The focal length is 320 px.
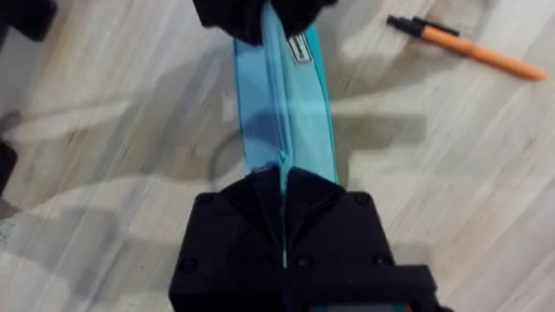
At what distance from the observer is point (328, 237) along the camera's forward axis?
139mm

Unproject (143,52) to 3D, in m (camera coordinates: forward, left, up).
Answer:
(0.326, 0.142, 0.102)

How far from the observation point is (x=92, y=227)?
0.366 metres

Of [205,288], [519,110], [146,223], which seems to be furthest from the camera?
[146,223]

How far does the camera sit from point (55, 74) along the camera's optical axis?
34.3cm

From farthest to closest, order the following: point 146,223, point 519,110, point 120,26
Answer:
point 146,223 → point 120,26 → point 519,110

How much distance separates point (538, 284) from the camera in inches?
12.27

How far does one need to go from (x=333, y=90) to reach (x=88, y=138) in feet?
0.883

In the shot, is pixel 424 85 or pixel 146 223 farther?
pixel 146 223

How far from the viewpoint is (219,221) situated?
0.499ft

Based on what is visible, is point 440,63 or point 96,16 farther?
point 96,16

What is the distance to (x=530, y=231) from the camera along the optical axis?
305 millimetres

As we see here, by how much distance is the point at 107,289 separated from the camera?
377 mm

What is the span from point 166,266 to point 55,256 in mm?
140

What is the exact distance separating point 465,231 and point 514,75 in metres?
0.153

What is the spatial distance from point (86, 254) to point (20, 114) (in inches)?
6.90

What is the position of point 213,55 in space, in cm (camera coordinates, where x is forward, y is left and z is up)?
(31.8, 6.8, 9.6)

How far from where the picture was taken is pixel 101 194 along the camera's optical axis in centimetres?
35.8

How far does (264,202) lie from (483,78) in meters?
0.248

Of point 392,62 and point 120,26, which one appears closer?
point 392,62

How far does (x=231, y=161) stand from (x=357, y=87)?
0.147 metres

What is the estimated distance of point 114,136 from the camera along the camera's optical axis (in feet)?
1.132

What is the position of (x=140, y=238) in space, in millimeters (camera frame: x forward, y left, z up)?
(360, 160, -99)
